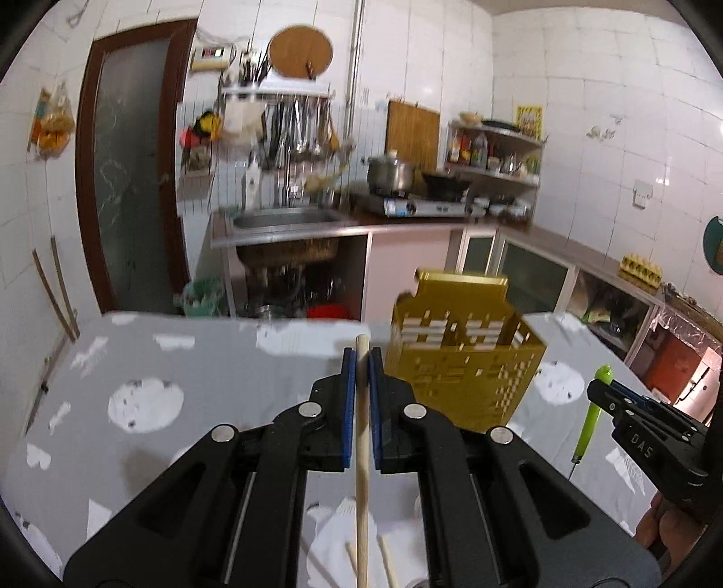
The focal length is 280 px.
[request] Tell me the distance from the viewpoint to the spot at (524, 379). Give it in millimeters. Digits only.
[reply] 243
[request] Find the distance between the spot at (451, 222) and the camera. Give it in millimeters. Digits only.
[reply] 1353
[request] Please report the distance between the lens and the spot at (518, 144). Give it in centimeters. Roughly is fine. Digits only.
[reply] 164
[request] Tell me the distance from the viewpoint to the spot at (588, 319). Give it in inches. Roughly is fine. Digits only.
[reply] 44
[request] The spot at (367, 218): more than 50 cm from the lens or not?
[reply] yes
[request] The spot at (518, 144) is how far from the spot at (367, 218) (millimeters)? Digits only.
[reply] 1438
